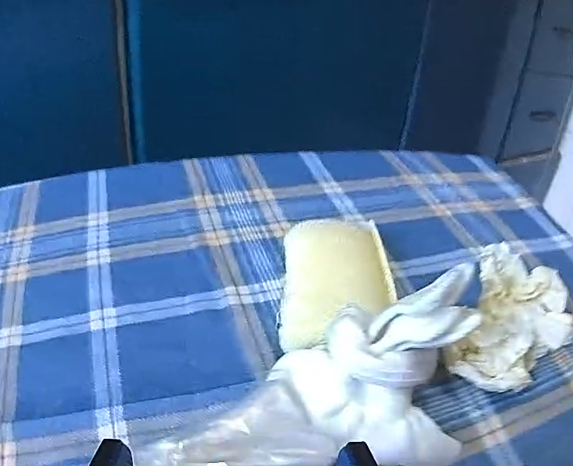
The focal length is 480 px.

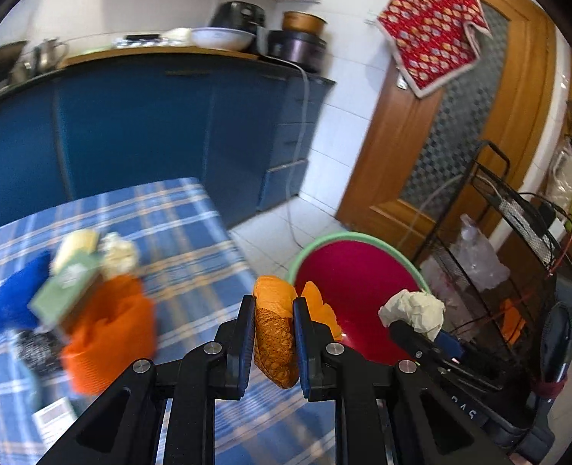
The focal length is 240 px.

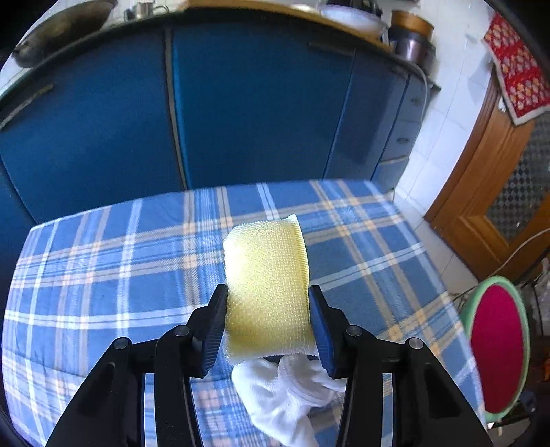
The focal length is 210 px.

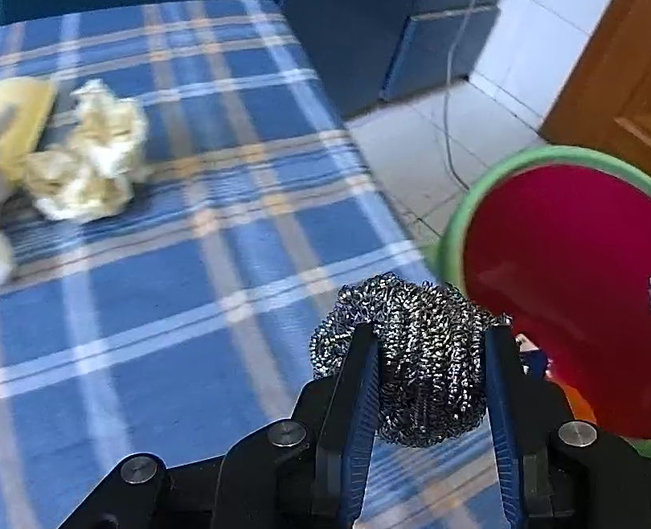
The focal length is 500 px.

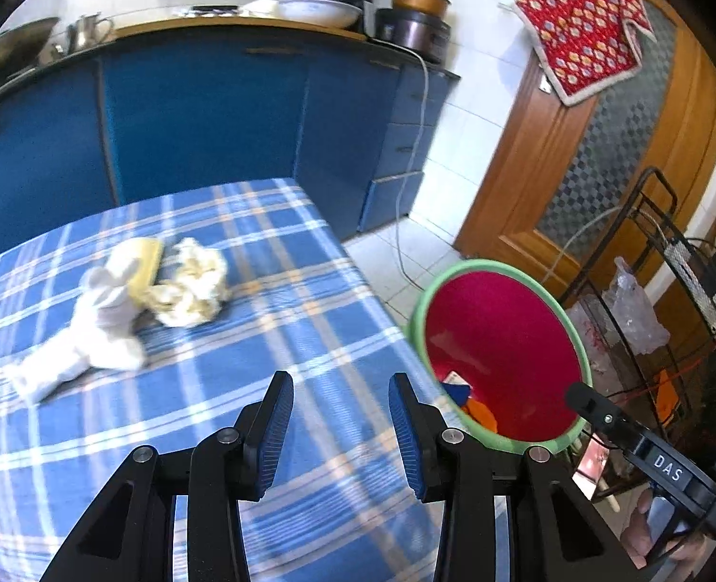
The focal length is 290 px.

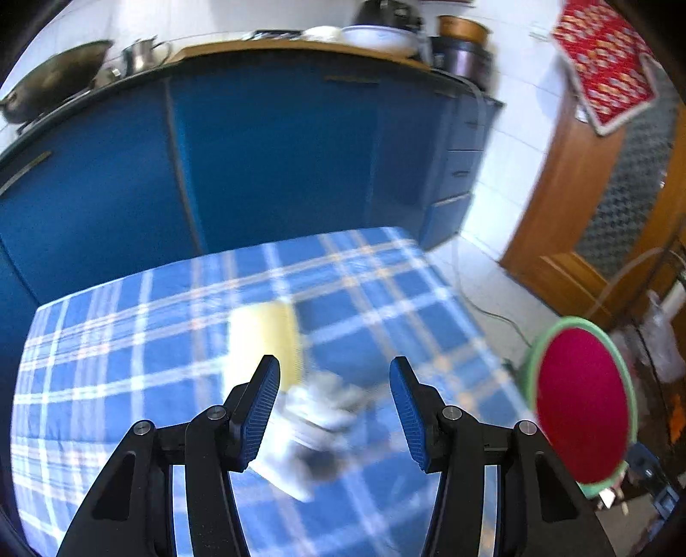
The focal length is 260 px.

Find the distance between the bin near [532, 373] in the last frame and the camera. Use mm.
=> 228
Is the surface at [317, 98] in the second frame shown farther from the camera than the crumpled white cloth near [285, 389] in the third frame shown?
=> yes
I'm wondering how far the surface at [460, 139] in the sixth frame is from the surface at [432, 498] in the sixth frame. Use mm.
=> 1061
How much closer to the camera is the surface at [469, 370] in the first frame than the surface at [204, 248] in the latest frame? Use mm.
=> 300
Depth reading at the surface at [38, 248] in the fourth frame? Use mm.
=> 207
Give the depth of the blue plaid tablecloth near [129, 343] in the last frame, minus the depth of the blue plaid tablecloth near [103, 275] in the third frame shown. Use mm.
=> 39
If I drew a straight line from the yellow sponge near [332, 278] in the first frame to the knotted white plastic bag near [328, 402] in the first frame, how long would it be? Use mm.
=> 73
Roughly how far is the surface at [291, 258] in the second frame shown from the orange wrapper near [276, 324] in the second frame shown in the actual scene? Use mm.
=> 1011
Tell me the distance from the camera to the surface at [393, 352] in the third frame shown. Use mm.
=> 64
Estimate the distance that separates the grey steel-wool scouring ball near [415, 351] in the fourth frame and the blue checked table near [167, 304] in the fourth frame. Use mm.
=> 125
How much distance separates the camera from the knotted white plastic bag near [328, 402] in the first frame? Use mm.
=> 153
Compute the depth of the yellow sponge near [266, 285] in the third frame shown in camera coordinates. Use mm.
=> 111
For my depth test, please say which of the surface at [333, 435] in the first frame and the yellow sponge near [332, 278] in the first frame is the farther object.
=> yellow sponge near [332, 278] in the first frame
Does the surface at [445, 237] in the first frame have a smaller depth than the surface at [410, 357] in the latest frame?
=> no
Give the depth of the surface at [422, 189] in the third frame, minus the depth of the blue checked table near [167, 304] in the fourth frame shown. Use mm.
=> 842
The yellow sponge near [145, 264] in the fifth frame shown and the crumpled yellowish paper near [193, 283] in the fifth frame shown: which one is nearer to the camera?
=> crumpled yellowish paper
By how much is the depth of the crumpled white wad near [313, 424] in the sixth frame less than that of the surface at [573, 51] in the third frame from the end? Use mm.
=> 981
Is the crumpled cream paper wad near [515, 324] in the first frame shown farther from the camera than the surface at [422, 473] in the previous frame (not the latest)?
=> yes
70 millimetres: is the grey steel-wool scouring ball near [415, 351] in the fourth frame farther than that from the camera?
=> yes
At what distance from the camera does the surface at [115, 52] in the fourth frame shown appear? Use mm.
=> 302
